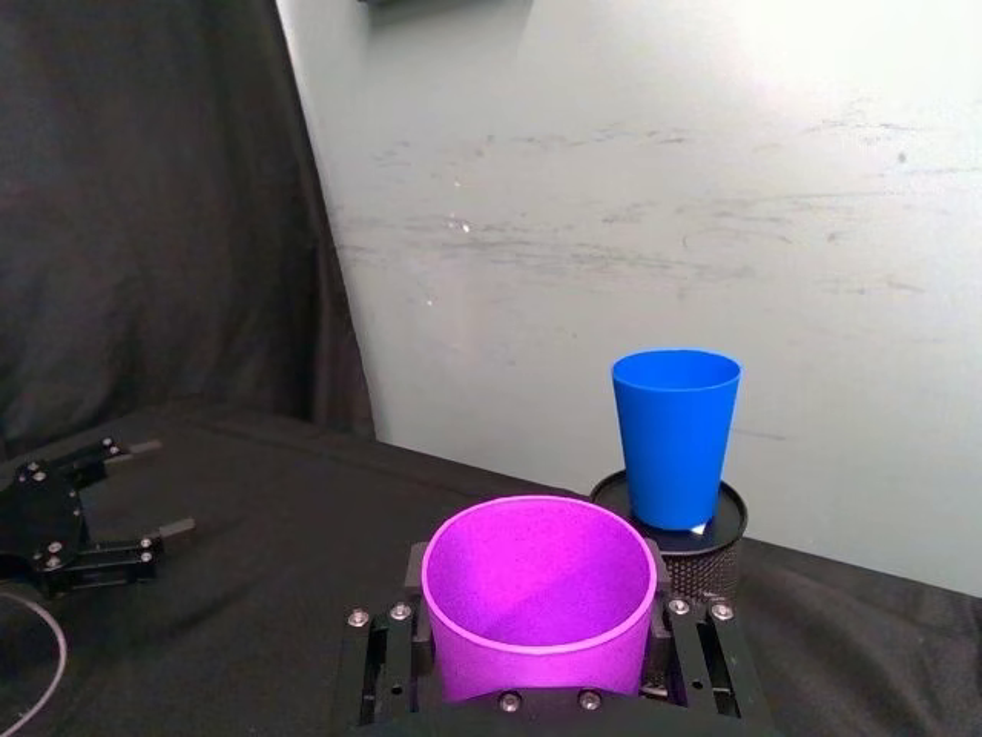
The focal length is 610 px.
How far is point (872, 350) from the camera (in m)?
0.599
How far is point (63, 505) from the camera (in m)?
0.345
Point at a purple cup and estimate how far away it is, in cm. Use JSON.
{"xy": [537, 582], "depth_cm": 16.3}
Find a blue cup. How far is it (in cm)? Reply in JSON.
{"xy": [677, 395], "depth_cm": 27.9}
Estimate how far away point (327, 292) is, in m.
0.972
